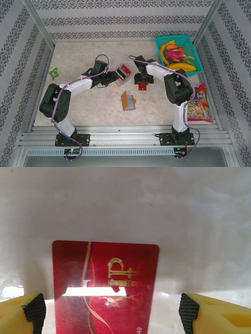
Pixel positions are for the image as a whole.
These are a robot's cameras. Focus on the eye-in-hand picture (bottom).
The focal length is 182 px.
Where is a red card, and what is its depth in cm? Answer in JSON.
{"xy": [103, 269], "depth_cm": 9.5}
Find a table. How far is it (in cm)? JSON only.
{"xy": [112, 191], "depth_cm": 8.4}
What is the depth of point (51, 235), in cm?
8.9
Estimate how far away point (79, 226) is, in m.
0.088
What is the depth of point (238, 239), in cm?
9.3
